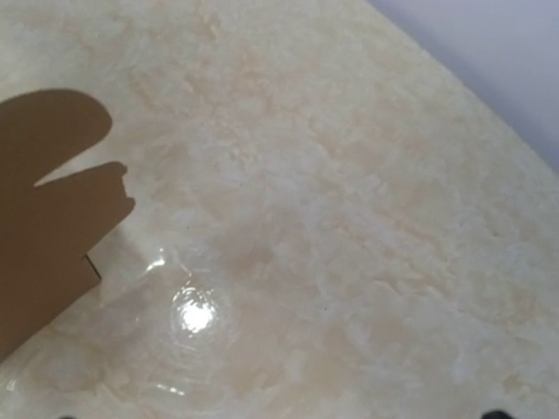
Query: What's the depth of the surface at (418, 327) in this frame? Answer in cm. Round it.
Result: Around 35 cm.
Query: Compute the depth of the surface at (182, 277) in camera coordinates. Answer in cm. Round it.
Result: Around 35 cm.
Query: What's the camera's distance to the surface at (445, 166)? Answer in cm. Round it.
Result: Around 44 cm.
